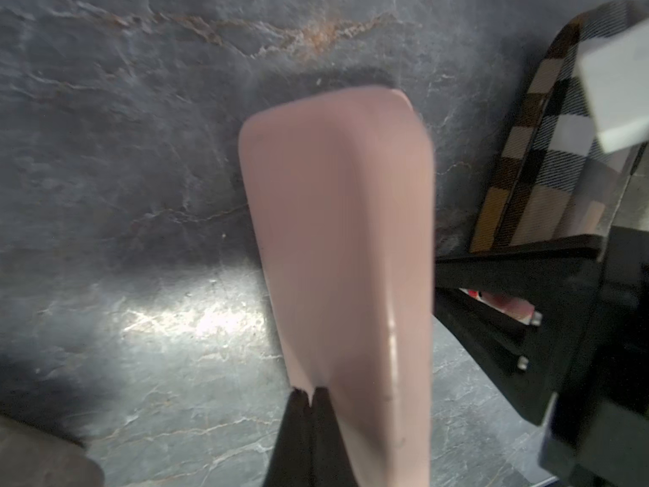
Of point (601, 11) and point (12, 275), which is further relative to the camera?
point (601, 11)

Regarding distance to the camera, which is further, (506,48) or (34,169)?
(506,48)

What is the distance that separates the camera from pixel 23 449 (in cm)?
8.4

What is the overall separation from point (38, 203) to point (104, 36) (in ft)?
0.185

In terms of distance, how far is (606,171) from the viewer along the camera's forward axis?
0.160 m

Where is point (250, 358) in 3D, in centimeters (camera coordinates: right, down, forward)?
(-3.8, 5.5, 14.4)

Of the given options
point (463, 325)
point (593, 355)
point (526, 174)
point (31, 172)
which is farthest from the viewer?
point (526, 174)

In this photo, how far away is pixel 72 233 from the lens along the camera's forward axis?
0.313 ft

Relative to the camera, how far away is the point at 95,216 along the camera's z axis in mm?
97

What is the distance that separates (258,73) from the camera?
0.110m

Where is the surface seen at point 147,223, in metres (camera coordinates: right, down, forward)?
(-0.069, -0.007, 0.106)

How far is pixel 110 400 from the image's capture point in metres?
0.117

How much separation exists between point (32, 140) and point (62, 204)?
20mm

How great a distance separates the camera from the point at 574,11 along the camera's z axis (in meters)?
0.179

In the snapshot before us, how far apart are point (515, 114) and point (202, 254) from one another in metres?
0.192

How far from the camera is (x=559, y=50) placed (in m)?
0.157

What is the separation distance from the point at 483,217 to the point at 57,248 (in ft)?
0.684

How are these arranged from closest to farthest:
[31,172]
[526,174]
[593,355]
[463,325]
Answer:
[31,172] → [593,355] → [463,325] → [526,174]

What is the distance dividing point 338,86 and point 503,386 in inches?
5.47

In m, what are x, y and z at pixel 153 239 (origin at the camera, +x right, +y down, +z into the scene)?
(-0.068, -0.001, 0.108)

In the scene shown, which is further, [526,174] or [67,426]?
[526,174]

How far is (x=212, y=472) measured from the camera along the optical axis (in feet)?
0.500
